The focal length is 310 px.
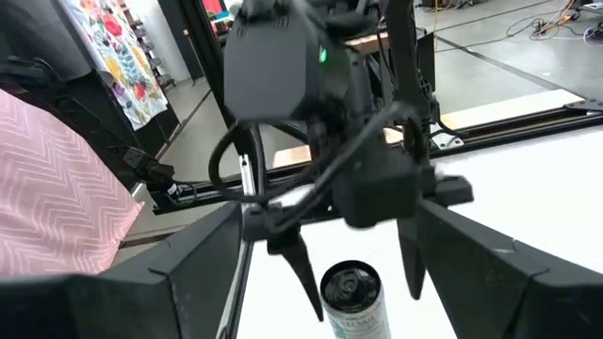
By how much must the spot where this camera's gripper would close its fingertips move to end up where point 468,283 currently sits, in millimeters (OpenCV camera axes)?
(35, 12, -27)

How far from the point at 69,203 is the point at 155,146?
1.625 meters

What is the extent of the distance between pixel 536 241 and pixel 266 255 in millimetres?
415

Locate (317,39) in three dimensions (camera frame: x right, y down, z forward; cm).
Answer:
(1.0, -7.1, 16.7)

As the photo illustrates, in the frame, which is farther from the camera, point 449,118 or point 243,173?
point 449,118

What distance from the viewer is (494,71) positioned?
304.2 cm

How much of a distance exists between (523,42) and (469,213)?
4.023 meters

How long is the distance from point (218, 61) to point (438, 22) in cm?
535.6

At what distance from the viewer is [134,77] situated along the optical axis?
328.4cm

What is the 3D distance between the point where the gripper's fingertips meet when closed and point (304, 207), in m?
0.104

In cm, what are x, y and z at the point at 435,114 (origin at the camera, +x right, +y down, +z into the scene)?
(27.0, -10.9, 60.8)

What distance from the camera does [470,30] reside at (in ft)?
14.091

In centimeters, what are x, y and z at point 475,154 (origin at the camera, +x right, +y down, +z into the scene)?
(36.4, -3.1, 63.4)

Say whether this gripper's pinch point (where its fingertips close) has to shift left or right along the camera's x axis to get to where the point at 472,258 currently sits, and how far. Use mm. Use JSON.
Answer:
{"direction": "right", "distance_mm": 35}

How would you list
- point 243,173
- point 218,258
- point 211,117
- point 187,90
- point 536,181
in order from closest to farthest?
1. point 218,258
2. point 536,181
3. point 243,173
4. point 211,117
5. point 187,90

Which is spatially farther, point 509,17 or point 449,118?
point 509,17

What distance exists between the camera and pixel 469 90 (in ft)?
9.255

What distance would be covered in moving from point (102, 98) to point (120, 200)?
1.088 meters

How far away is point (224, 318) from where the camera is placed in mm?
453

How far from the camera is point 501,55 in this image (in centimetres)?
334.1

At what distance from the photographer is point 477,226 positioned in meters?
0.091

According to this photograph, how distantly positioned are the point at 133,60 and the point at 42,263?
8.141ft

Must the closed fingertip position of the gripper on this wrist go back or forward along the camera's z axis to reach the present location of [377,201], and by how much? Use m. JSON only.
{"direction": "forward", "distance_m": 0.071}

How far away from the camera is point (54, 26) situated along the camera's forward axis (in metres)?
2.462

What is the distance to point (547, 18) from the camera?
3.783 meters

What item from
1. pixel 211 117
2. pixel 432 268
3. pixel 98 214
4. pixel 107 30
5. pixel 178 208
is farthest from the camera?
pixel 211 117
